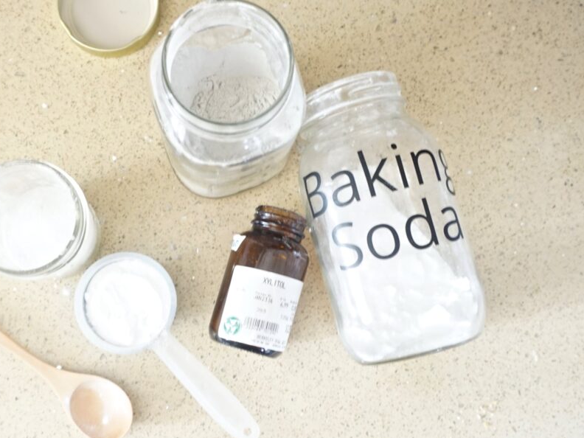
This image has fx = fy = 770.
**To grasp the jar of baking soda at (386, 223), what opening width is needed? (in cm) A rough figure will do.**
About 8 centimeters.

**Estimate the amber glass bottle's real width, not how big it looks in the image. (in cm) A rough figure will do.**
About 4 centimeters.

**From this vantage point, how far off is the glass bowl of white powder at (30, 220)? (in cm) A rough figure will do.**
About 47 centimeters.

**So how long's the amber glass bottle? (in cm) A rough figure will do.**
About 8 centimeters.

